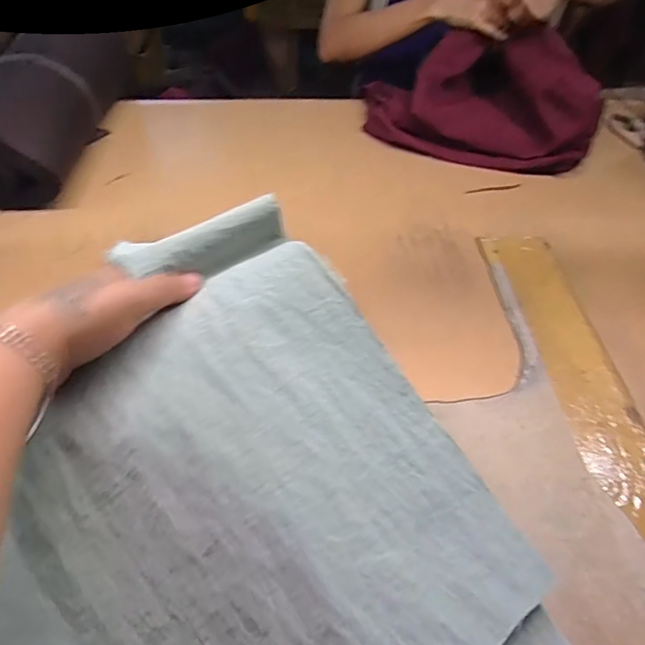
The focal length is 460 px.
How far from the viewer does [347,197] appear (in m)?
0.684

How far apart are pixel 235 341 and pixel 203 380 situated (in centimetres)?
2.7

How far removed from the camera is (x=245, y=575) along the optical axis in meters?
0.202

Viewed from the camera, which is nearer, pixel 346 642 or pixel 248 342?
pixel 346 642

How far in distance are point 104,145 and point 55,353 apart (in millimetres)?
628

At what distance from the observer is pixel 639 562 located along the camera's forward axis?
1.159ft

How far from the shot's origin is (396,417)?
0.795ft

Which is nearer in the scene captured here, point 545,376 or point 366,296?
point 545,376

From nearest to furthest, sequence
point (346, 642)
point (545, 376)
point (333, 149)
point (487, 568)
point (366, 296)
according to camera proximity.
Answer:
point (346, 642) → point (487, 568) → point (545, 376) → point (366, 296) → point (333, 149)

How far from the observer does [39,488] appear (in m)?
0.241

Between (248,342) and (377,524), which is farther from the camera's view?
(248,342)

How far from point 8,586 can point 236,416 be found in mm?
144

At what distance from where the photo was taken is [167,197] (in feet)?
2.119

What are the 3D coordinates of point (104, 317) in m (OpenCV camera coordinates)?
(-0.110, -0.003, 0.234)

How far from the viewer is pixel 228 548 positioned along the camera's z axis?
207mm

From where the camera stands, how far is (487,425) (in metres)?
0.424

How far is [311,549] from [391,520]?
1.55 inches

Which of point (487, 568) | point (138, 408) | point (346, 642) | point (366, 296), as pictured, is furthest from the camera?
point (366, 296)

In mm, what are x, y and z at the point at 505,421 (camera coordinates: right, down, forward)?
(171, 93, 432)

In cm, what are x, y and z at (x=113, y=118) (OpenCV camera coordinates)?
(-34.9, -34.0, 77.0)

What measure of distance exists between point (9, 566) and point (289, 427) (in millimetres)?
161

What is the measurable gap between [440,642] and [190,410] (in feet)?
0.487

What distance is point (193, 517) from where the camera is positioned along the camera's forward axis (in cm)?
21.6
